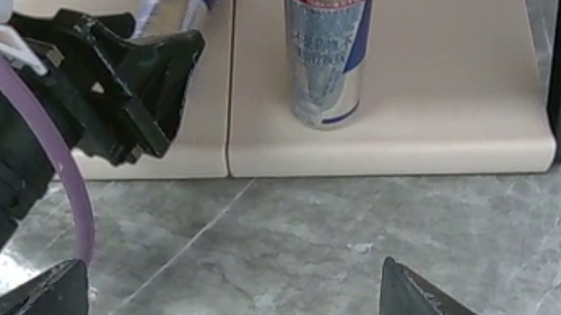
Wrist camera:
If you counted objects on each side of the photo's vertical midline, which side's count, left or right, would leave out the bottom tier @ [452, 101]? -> left
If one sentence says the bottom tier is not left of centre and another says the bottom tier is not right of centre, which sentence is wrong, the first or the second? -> the second
